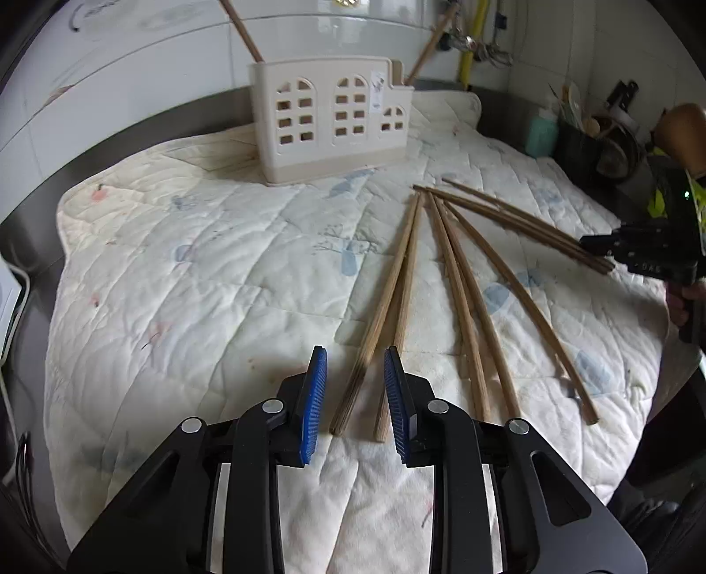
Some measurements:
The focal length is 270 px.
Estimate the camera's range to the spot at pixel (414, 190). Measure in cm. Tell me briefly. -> In camera coordinates, the spot at pixel (414, 190) has a depth of 27.8 cm.
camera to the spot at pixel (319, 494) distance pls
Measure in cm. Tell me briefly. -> Seen from the camera, the spot at pixel (319, 494) lies at a depth of 9.6 cm.
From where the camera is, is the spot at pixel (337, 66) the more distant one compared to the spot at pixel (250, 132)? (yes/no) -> No.
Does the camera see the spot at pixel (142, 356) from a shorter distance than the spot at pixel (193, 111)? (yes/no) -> Yes.
